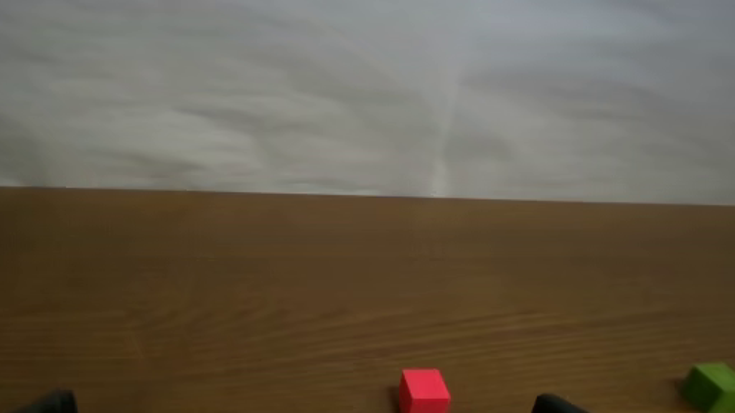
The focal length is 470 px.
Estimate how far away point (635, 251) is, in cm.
57.0
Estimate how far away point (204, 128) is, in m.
0.604
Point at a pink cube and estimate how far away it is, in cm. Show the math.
Location: (425, 396)
Edges: (399, 397), (450, 397)
Apparent size = 450 - 399 = 51 px
Real size ≈ 3.3 cm
Depth = focal length * real size / apparent size = 470 * 3.3 / 51 = 30.4 cm
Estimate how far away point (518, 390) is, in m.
0.350
